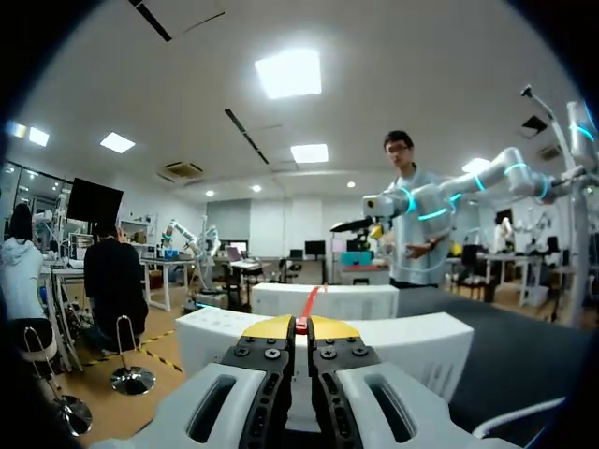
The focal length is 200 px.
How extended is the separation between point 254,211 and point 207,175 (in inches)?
69.85

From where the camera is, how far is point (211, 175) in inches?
159.11

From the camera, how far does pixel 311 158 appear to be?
11.171ft

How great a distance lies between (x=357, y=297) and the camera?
33.5 cm

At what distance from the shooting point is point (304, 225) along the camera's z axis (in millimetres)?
5231

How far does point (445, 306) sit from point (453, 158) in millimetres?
3944

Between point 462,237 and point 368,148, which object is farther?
point 462,237

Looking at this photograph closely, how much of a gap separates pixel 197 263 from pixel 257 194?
3.00 metres

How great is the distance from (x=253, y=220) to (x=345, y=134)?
3578 mm

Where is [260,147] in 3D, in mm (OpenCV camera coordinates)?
(-718, -1393, 3030)

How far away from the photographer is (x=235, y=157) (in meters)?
3.34

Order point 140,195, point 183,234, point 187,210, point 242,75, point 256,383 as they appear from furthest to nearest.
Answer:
point 187,210
point 140,195
point 183,234
point 242,75
point 256,383

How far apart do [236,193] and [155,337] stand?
4259 millimetres

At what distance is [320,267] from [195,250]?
3.34m

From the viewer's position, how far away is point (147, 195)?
144.34 inches

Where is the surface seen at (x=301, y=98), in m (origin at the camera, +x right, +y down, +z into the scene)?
(-0.025, -1.531, 1.921)

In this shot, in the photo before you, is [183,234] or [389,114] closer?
[389,114]

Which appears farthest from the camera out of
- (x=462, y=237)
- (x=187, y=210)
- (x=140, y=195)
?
(x=187, y=210)

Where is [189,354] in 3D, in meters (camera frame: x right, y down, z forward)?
(-0.111, 0.121, 0.141)

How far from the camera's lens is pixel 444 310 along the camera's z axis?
447mm

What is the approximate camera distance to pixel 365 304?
1.087 ft

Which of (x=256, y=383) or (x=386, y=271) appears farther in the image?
(x=386, y=271)

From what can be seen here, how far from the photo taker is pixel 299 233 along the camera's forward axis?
523.5 cm
